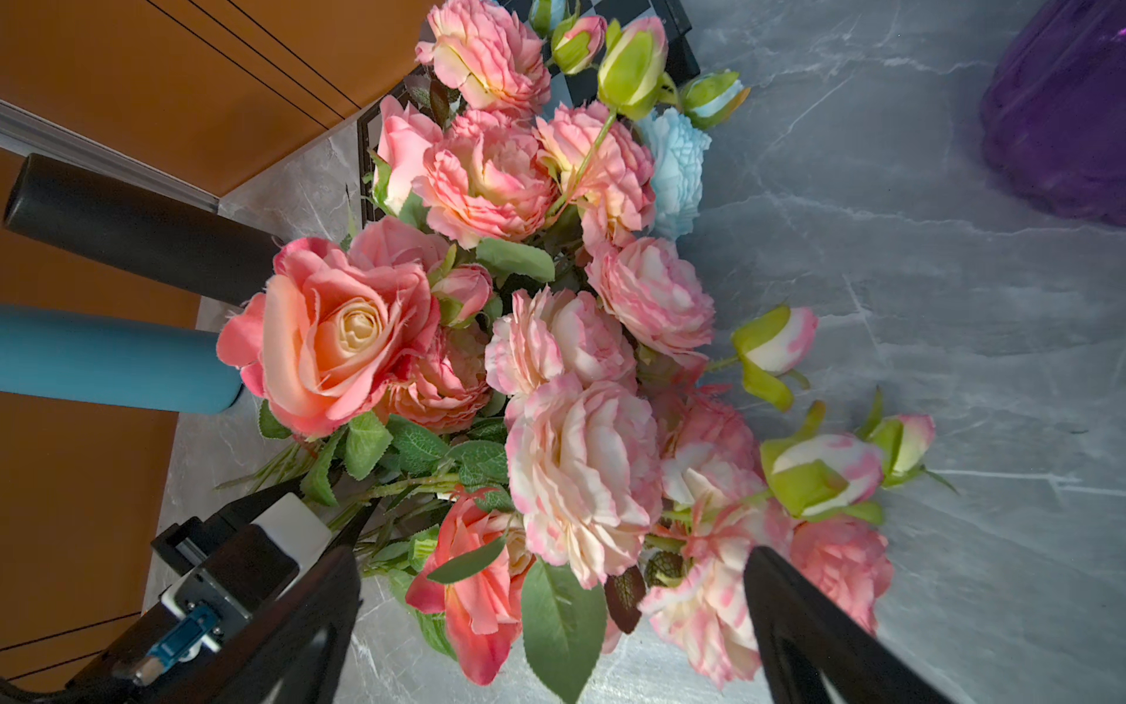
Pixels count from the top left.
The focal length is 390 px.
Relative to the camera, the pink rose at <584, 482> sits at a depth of 6 inches.
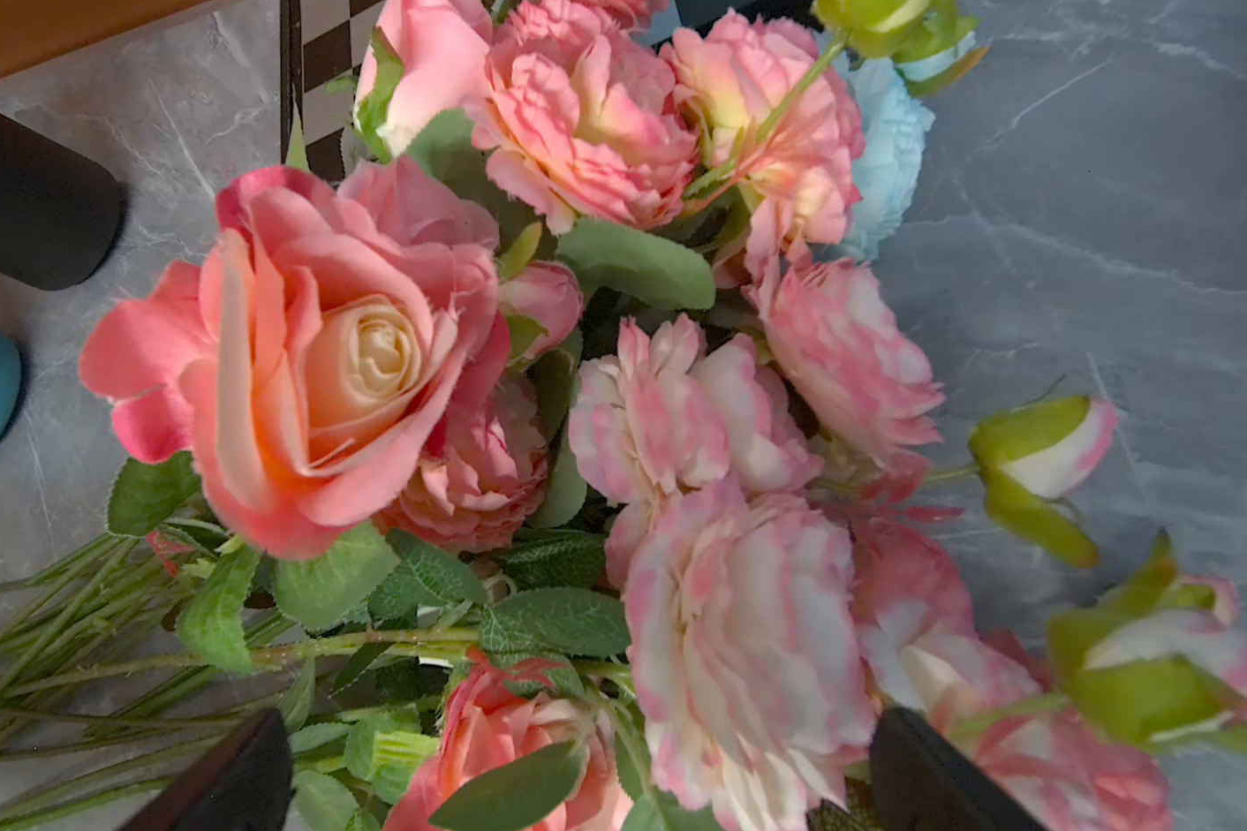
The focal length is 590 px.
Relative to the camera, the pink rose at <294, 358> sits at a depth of 4 inches.
